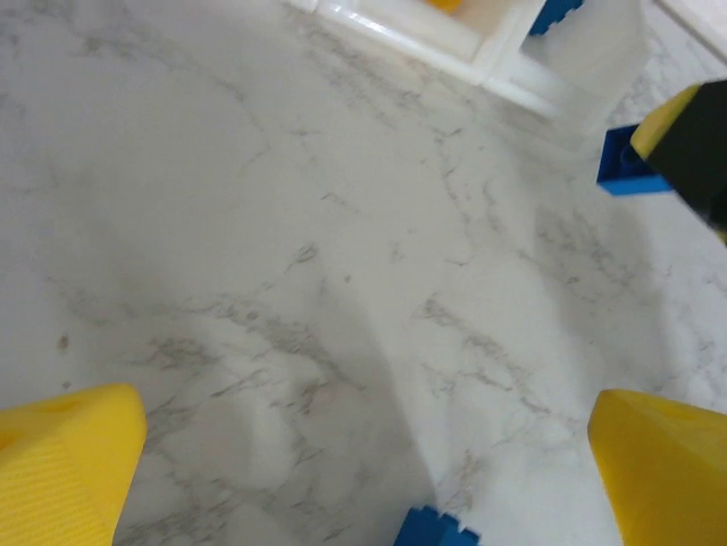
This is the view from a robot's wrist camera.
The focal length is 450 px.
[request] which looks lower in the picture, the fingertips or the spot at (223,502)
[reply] The spot at (223,502).
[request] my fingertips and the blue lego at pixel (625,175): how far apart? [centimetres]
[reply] Approx. 19.5cm.
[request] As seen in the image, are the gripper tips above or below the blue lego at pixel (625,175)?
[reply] Below.
